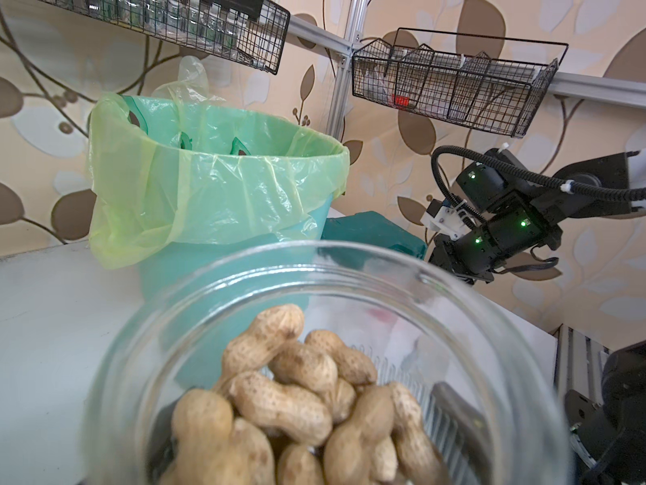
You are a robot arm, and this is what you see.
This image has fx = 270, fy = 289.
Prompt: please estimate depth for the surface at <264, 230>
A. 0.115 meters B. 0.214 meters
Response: B.

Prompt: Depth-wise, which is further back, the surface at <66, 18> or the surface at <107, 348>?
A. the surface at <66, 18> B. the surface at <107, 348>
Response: A.

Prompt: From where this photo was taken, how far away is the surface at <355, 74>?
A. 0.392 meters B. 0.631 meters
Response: B.

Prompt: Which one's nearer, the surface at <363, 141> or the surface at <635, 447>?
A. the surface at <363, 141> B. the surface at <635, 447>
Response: B.

